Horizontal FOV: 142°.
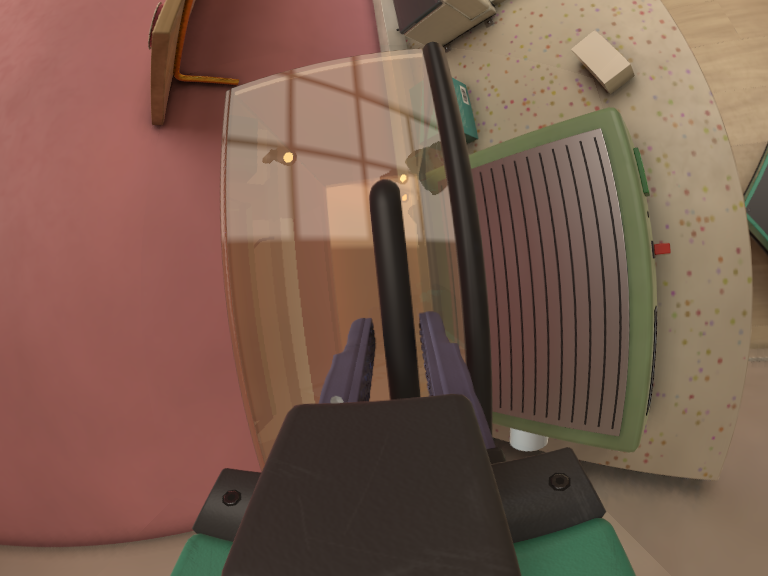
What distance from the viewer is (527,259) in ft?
1.253

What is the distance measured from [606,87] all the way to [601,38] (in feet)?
0.290

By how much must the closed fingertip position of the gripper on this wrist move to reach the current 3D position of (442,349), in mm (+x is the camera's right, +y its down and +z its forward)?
(17, 3, -45)

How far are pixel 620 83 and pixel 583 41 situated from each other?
9.1 cm

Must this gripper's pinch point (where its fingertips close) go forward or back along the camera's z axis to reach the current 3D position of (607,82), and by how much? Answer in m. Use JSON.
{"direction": "forward", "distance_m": 0.139}

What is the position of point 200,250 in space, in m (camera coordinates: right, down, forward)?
(-0.286, -0.058, 0.423)

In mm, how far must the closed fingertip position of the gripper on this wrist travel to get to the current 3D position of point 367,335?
27

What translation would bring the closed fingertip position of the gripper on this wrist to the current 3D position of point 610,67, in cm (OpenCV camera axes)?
(33.4, -35.4, 12.5)

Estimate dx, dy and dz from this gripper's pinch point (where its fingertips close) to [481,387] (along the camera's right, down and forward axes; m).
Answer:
(0.056, 0.042, 0.021)

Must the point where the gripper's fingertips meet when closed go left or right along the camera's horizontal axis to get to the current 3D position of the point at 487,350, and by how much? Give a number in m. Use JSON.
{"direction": "right", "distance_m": 0.059}

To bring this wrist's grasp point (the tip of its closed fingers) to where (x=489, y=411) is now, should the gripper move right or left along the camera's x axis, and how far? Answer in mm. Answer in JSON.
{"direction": "right", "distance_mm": 64}

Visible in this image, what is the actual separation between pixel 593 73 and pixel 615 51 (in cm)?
5.8

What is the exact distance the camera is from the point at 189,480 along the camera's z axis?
37.5cm

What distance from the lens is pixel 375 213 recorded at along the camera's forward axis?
0.143 metres

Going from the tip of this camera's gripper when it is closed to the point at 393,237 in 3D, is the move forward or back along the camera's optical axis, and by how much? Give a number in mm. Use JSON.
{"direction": "back", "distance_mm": 25}

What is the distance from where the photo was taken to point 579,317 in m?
0.329

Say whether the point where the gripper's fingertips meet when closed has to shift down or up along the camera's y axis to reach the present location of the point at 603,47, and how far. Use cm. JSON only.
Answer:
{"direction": "up", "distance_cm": 39.4}

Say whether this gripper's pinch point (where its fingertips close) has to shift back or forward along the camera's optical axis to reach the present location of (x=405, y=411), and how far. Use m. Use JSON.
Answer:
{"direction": "back", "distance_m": 0.122}

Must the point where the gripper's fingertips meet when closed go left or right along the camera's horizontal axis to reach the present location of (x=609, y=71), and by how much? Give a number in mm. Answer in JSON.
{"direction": "right", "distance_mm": 332}

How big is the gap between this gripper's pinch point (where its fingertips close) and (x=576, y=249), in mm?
284
